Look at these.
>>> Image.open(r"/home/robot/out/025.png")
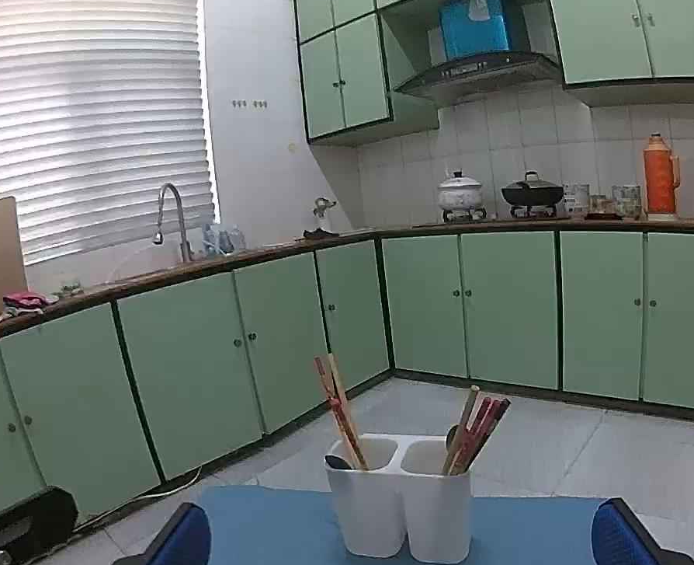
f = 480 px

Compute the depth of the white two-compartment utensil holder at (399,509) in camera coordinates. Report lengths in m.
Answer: Roughly 0.45 m
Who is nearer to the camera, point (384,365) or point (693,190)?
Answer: Point (693,190)
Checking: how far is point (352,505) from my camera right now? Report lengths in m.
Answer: Roughly 0.45 m
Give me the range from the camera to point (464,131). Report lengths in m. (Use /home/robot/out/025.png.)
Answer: Roughly 2.58 m
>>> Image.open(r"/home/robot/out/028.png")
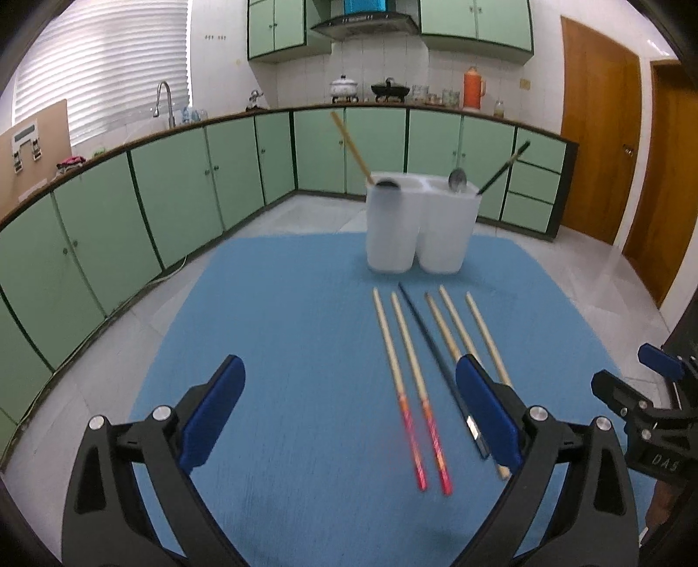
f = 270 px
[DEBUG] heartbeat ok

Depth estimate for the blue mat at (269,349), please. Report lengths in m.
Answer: Roughly 0.27 m
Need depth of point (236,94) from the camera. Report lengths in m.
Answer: Roughly 1.75 m
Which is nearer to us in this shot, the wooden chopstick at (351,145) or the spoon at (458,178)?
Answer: The wooden chopstick
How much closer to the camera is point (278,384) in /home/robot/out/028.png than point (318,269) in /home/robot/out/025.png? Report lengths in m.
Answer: 1.91 m
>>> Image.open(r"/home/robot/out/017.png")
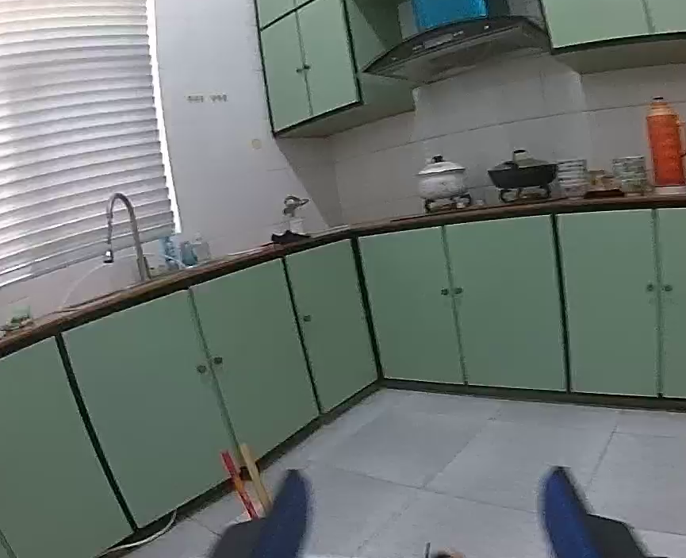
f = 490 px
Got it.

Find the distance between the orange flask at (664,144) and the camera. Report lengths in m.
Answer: Roughly 1.33 m
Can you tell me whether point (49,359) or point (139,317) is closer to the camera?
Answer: Point (49,359)
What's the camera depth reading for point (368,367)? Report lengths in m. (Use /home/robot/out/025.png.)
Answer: Roughly 2.38 m
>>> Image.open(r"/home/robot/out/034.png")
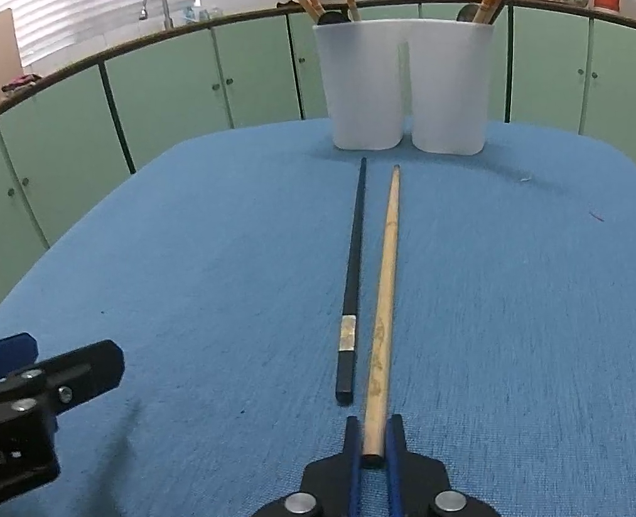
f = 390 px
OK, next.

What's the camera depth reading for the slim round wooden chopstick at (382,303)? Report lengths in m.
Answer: Roughly 0.17 m
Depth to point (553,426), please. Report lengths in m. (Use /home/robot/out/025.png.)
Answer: Roughly 1.68 m
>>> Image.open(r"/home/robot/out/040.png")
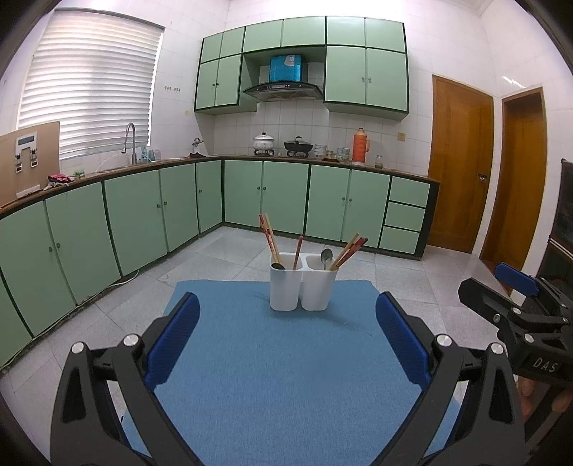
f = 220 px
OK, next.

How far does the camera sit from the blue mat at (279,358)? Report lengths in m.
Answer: Roughly 0.37 m
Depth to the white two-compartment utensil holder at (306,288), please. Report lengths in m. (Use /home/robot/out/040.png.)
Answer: Roughly 0.49 m
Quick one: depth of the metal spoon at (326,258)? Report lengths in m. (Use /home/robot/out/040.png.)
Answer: Roughly 0.52 m
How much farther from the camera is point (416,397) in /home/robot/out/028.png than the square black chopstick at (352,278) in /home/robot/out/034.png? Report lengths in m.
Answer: 0.03 m
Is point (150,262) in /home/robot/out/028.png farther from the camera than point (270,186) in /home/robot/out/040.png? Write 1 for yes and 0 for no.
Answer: 0
